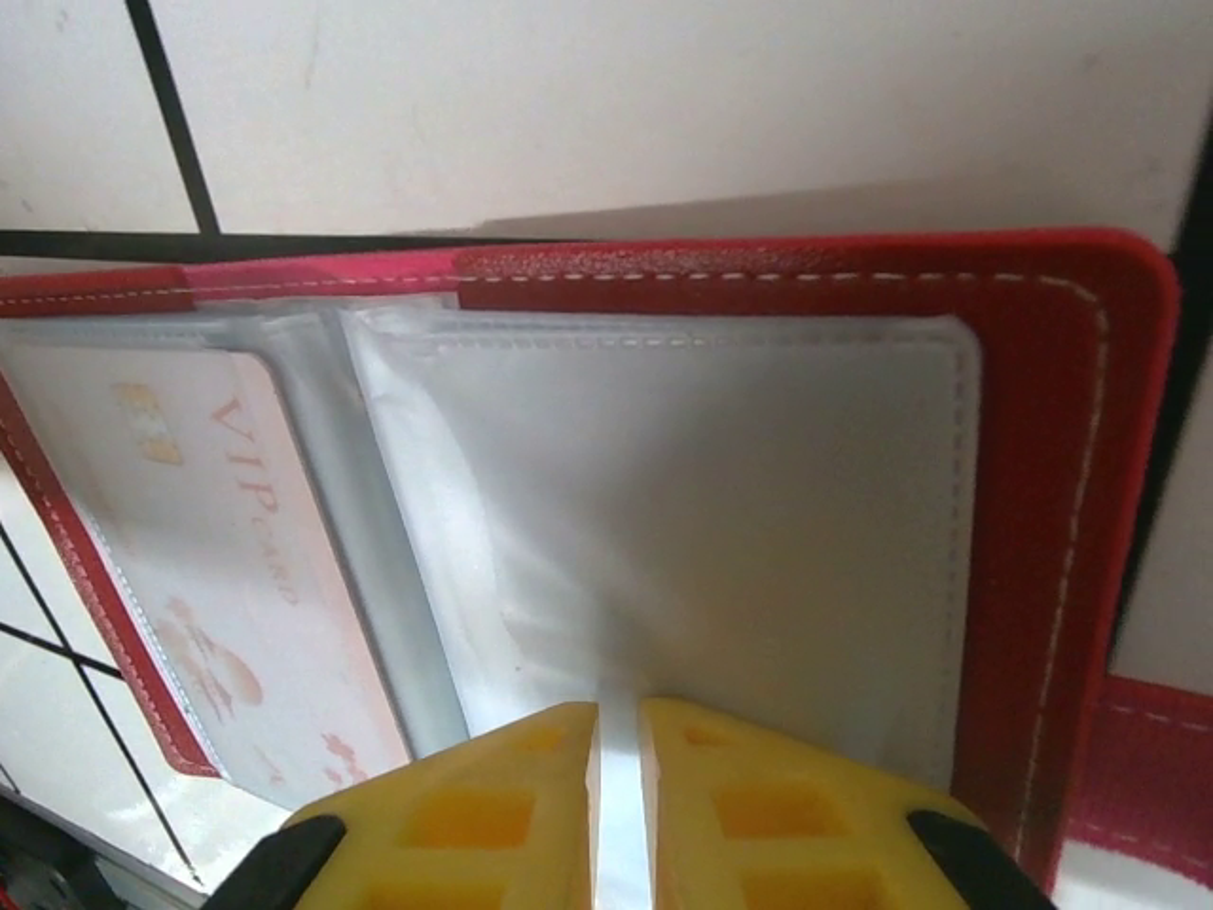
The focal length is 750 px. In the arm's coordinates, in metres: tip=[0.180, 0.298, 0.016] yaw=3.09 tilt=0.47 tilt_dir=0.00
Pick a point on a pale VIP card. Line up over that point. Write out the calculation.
Pale VIP card: at (171, 446)
Going straight down, the gripper lands at: (622, 739)
Error right in the image: about -0.063 m
Error up in the image: about 0.031 m
Image right, in the arm's axes = (cos(yaw), sin(yaw)) = (cos(3.09), sin(3.09)) = (-0.999, 0.052)
Image up, in the arm's axes = (-sin(yaw), cos(yaw)) = (-0.052, -0.999)
Move = error right * image right + error up * image up = -0.063 * (-0.999, 0.052) + 0.031 * (-0.052, -0.999) = (0.061, -0.034) m
Goal = tip + move = (0.180, 0.298) + (0.061, -0.034) = (0.241, 0.264) m
Distance to move = sqrt(0.061^2 + (-0.034)^2) = 0.070 m
Lined up before moving (within 0.02 m)? 0.070 >= 0.02, so no
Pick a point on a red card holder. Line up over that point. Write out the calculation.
Red card holder: at (1068, 311)
Going straight down, the gripper lands at: (622, 739)
Error right in the image: about 0.036 m
Error up in the image: about 0.057 m
Image right, in the arm's axes = (cos(yaw), sin(yaw)) = (cos(3.09), sin(3.09)) = (-0.999, 0.052)
Image up, in the arm's axes = (-sin(yaw), cos(yaw)) = (-0.052, -0.999)
Move = error right * image right + error up * image up = 0.036 * (-0.999, 0.052) + 0.057 * (-0.052, -0.999) = (-0.039, -0.055) m
Goal = tip + move = (0.180, 0.298) + (-0.039, -0.055) = (0.141, 0.243) m
Distance to move = sqrt((-0.039)^2 + (-0.055)^2) = 0.067 m
Lined up before moving (within 0.02 m)? 0.067 >= 0.02, so no
